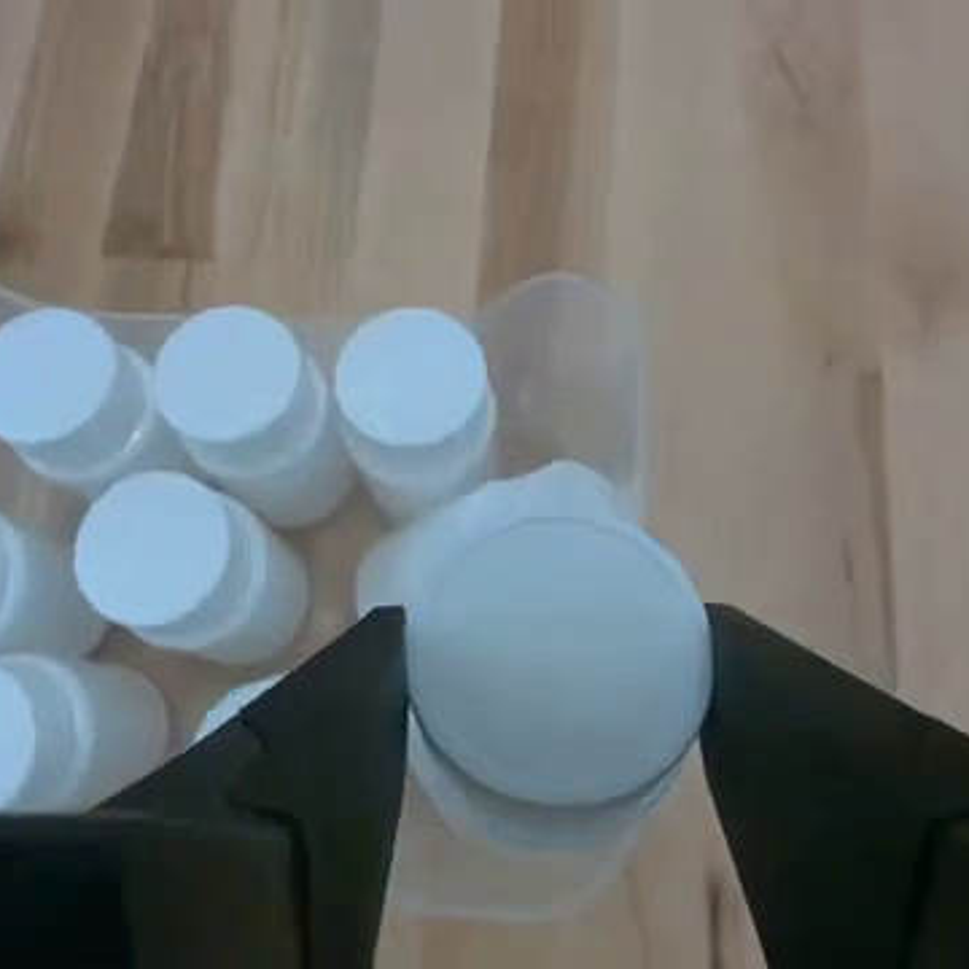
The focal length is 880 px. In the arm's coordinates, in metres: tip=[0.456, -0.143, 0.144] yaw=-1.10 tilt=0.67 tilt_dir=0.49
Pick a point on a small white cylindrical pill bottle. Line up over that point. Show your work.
Small white cylindrical pill bottle: pixel (553, 668)
Where the gripper would land: (551, 639)
Gap right in the image ~ 0.000 m
Gap up in the image ~ -0.004 m
Image right, in the arm's axes = (cos(yaw), sin(yaw)) = (cos(-1.10), sin(-1.10)) = (0.454, -0.891)
Image up, in the arm's axes = (-sin(yaw), cos(yaw)) = (0.891, 0.454)
Move = gap right * image right + gap up * image up = 0.000 * (0.454, -0.891) + (-0.004) * (0.891, 0.454) = (-0.004, -0.002) m
Target = tip + move = (0.456, -0.143) + (-0.004, -0.002) = (0.452, -0.145) m
Distance to move = sqrt((-0.004)**2 + (-0.002)**2) = 0.004 m
Lined up already (within 0.02 m)? 0.004 < 0.02, so yes
